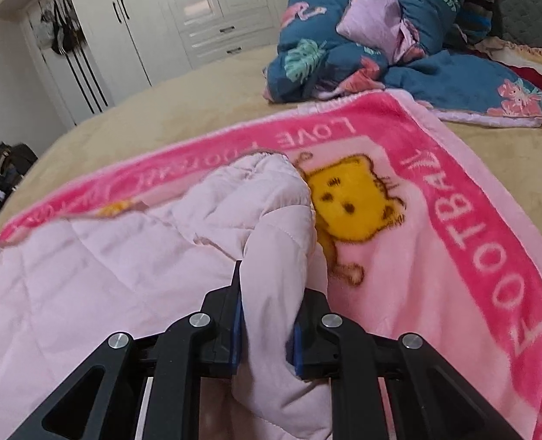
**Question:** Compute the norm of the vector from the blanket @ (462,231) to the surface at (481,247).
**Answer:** 2.7cm

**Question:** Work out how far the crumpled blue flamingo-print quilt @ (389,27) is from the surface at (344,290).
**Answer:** 61.0cm

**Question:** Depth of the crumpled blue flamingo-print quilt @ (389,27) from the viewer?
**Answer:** 46.1cm

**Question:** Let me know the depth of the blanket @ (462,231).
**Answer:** 21.3cm

